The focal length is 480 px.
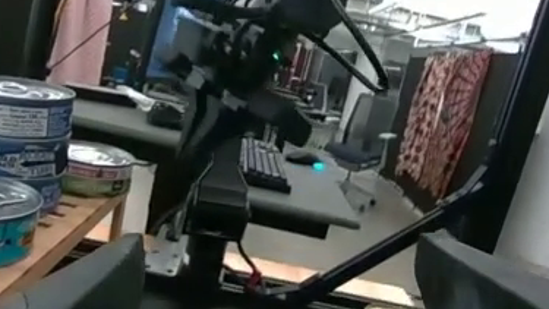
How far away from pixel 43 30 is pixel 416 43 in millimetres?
5133

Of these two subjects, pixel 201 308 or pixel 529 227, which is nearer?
pixel 201 308

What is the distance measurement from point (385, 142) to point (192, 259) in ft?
15.993

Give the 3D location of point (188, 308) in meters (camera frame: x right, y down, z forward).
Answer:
(-0.112, 0.198, 0.598)

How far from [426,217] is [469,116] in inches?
166.41

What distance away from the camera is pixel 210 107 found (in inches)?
17.28

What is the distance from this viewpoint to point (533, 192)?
12.814 ft

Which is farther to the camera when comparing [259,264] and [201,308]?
[259,264]

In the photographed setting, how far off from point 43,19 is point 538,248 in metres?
3.981

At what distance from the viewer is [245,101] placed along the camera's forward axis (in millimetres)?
437

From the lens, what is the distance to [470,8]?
5035 millimetres

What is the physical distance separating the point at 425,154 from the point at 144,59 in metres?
4.385

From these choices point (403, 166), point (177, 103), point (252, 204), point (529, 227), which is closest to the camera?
point (252, 204)

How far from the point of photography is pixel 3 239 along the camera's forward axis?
0.272 meters

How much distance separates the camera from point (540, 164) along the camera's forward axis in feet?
12.804

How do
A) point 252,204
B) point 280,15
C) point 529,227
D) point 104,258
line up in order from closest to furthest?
point 104,258 < point 280,15 < point 252,204 < point 529,227

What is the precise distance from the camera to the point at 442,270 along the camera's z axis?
9.7 cm

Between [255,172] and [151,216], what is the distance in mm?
250

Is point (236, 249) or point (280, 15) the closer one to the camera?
point (280, 15)

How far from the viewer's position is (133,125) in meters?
1.004

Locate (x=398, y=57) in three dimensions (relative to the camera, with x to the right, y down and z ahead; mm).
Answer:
(1433, -1119, 5673)

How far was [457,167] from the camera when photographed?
456.9cm

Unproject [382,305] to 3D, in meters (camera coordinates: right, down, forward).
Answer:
(0.162, 0.228, 0.720)
